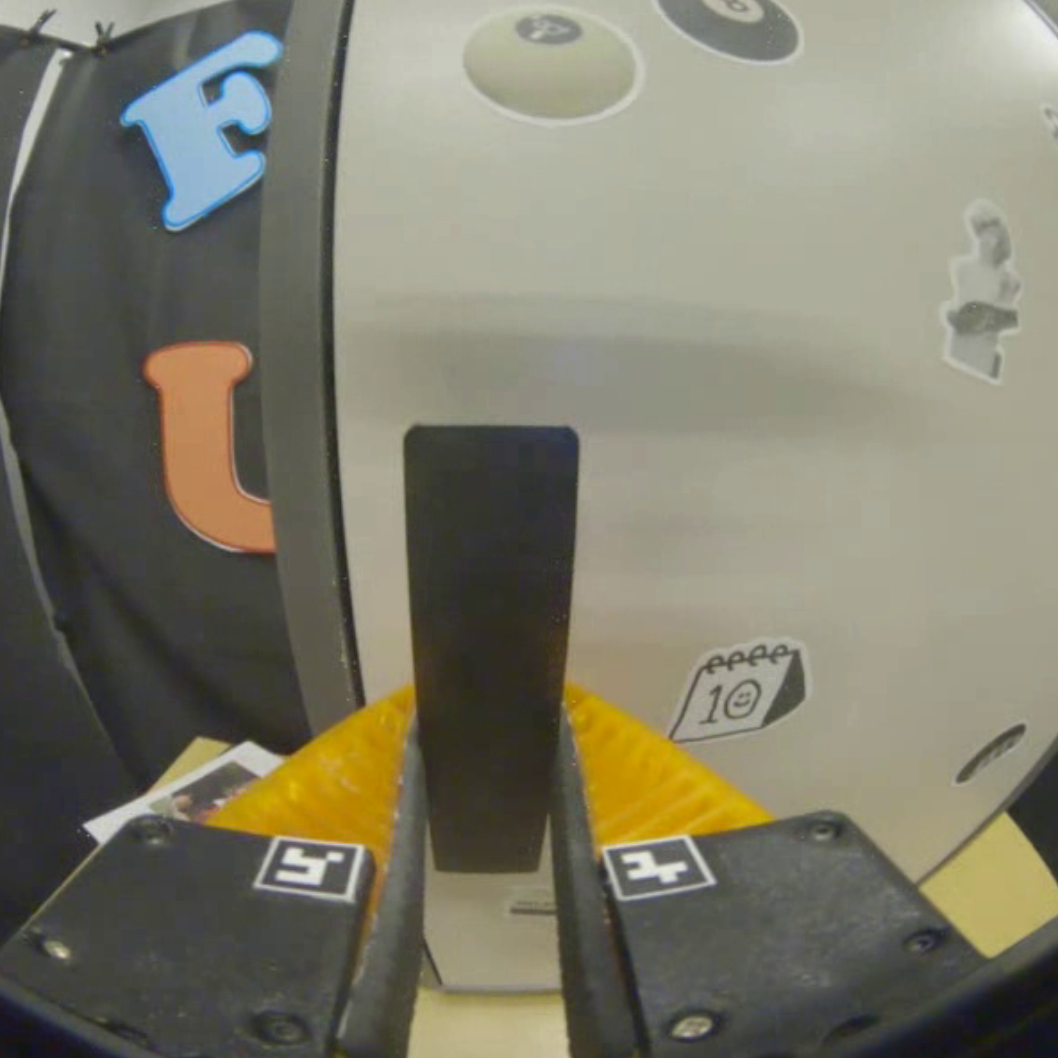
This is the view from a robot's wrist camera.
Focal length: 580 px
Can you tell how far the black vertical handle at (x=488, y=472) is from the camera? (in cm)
10.3 centimetres

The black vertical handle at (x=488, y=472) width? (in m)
0.030 metres

